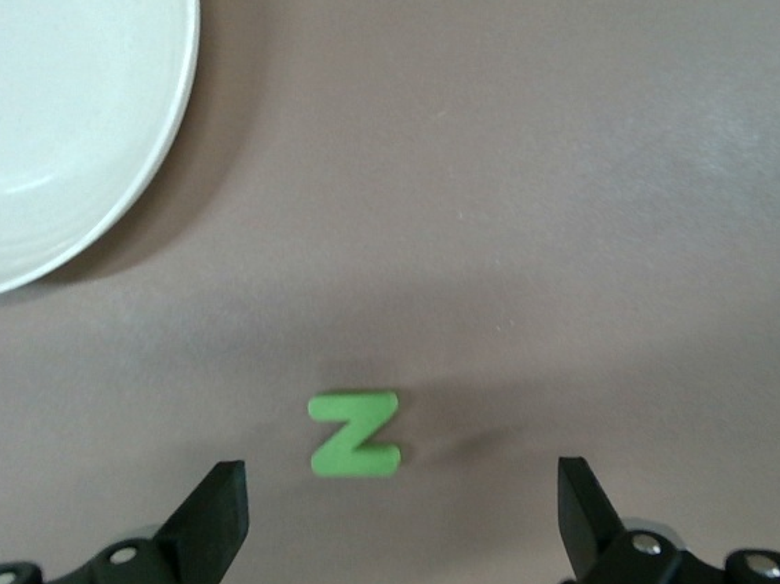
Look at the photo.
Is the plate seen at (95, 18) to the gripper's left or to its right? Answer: left
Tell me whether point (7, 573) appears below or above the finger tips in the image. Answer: below
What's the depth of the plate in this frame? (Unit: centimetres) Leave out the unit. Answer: 19.9
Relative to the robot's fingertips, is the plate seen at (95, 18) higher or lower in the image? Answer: higher
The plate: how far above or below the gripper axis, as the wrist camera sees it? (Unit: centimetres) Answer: up 15.1
